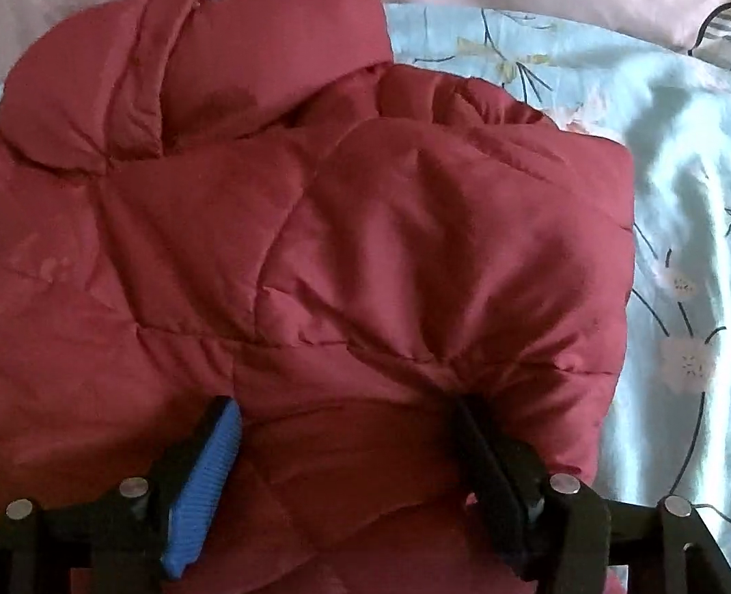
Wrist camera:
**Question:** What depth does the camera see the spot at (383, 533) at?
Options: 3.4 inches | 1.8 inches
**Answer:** 3.4 inches

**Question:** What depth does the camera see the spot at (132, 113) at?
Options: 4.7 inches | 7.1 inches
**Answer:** 7.1 inches

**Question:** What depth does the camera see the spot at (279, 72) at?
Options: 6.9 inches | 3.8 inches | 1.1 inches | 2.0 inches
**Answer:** 6.9 inches

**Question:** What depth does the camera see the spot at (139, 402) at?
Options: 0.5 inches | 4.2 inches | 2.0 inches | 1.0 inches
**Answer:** 4.2 inches

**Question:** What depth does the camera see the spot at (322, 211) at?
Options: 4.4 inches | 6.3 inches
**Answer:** 4.4 inches

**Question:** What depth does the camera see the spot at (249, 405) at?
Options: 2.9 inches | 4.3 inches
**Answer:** 4.3 inches

